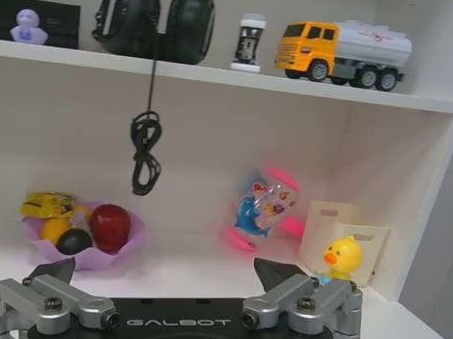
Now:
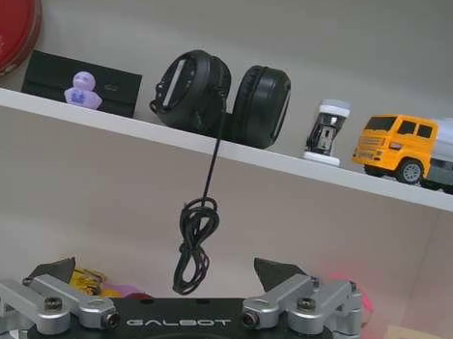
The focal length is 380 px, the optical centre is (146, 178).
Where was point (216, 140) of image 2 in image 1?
[153, 61]
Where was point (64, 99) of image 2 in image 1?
[11, 38]
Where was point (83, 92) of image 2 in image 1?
[29, 29]
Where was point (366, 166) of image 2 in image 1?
[285, 70]
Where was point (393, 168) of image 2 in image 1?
[305, 69]
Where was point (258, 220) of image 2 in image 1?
[202, 129]
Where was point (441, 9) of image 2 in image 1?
out of view
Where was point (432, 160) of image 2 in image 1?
[335, 59]
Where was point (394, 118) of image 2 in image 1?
[303, 25]
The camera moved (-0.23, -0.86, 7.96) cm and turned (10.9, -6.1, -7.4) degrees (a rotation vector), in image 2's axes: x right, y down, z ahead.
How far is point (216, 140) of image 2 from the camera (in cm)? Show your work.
In image 1: (153, 61)
Lens distortion: small
Without the rotation = (153, 61) rotated by (-10.9, 6.1, 7.4) degrees = (203, 140)
Disparity in x = 203 − 216 = -13 px
Pixels from centre = 203 − 146 = 57 px
Depth = (focal length × move right − pixels from centre × move ahead) ÷ disparity = (380 × (-0.23) − 57 × 7.96) ÷ (-13) = (-87.4 − 453.72) ÷ (-13) = -541.12 ÷ (-13) = 41.6 cm
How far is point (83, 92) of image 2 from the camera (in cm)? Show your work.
In image 1: (29, 29)
Lens distortion: small
Without the rotation = (29, 29) rotated by (-10.9, 6.1, 7.4) degrees = (91, 100)
Disparity in x = 91 − 83 = 8 px, too small to triangulate
Estimated depth ≈ 45.6 cm
